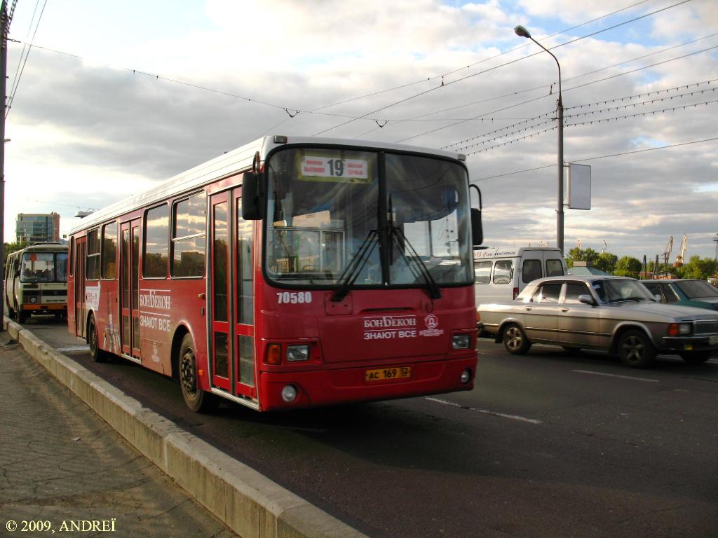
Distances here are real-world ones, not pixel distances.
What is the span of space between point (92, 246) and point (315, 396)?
856 centimetres

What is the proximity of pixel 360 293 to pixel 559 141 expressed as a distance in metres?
19.0

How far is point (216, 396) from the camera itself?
8.04 metres

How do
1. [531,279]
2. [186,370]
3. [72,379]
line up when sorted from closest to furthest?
[186,370] → [72,379] → [531,279]

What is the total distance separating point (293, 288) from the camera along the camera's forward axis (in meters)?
6.04

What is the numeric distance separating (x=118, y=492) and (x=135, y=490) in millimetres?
133

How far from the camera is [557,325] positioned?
13.3 meters

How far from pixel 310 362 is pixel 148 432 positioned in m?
1.57

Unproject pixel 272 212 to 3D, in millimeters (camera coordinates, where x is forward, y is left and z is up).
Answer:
(6098, 772, 503)

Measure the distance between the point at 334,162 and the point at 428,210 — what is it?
110 cm

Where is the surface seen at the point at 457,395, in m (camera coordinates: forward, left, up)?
(9.36, -1.35, -1.73)

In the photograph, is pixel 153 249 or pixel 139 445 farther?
pixel 153 249

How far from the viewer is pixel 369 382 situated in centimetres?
629

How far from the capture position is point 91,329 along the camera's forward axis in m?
13.3

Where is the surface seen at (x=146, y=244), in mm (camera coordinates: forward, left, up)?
(9664, 2998, 342)

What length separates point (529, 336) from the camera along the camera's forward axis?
13.9 meters

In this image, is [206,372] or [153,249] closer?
[206,372]

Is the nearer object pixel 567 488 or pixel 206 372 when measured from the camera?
pixel 567 488

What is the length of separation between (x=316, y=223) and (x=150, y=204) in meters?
4.25

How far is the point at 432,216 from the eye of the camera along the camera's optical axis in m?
6.84

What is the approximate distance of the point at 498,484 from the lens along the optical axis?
17.5ft

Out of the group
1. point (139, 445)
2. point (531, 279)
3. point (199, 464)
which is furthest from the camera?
point (531, 279)

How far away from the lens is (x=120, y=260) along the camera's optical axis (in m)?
10.9
